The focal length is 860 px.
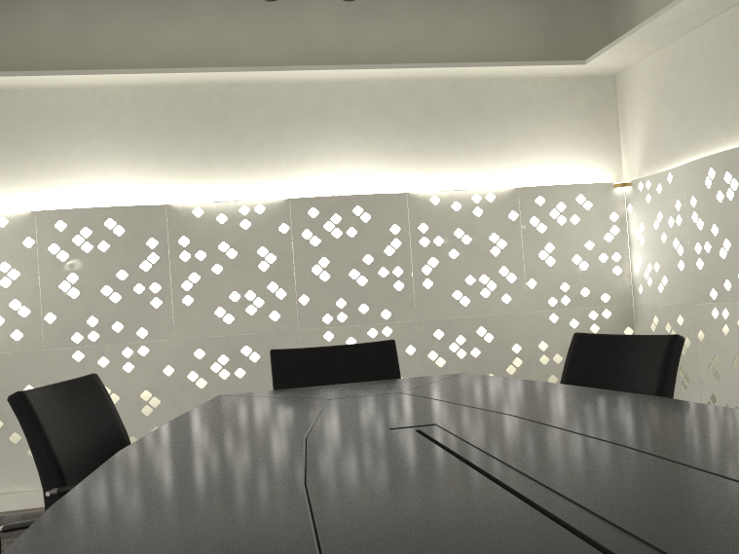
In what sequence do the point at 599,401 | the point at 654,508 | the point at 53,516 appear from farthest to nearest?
the point at 599,401 → the point at 53,516 → the point at 654,508

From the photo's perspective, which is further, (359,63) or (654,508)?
(359,63)

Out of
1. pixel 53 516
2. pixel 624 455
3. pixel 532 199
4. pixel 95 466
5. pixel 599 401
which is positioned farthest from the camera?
pixel 532 199

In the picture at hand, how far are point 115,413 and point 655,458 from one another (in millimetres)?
1506

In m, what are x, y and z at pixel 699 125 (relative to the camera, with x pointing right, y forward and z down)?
(1.53, 3.96, -0.70)

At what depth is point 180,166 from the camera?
4.34 metres

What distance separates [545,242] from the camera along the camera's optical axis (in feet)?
14.8

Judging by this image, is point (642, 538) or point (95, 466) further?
point (95, 466)

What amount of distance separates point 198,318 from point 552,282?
182 cm

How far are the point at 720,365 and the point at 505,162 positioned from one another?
1.54 metres

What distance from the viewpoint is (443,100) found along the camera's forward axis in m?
4.58

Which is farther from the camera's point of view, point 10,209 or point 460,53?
point 460,53

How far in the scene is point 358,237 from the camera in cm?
433

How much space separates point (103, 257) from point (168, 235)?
32 cm

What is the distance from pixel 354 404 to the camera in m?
2.03

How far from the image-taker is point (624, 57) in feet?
14.4

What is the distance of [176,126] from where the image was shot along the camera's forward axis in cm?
434

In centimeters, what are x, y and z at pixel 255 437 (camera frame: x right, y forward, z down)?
(-22, 165, 30)

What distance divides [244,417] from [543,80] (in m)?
3.30

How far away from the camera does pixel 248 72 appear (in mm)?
4189

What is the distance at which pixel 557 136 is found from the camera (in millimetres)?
4681

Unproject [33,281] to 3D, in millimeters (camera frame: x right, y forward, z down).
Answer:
(-1568, 4067, 23)

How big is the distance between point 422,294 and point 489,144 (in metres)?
0.91
